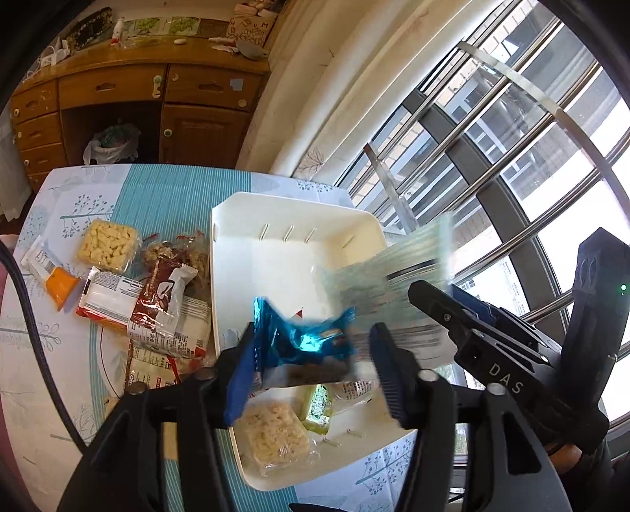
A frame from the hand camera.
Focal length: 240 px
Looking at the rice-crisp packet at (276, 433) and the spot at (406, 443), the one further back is the spot at (406, 443).
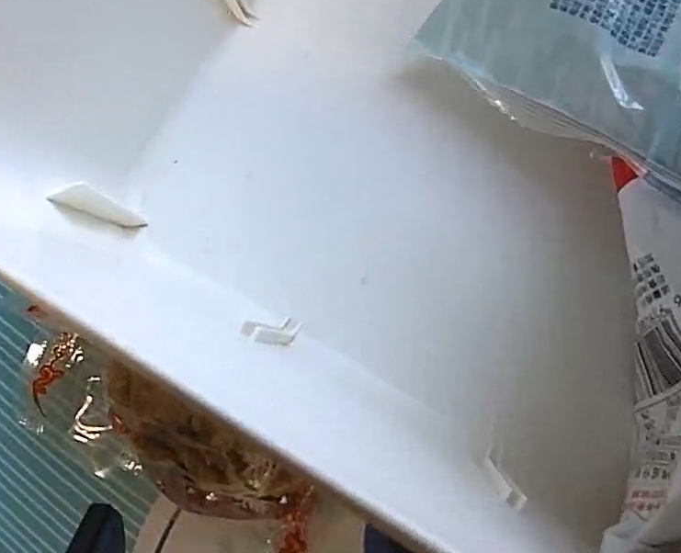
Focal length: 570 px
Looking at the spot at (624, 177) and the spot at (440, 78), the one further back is the spot at (440, 78).
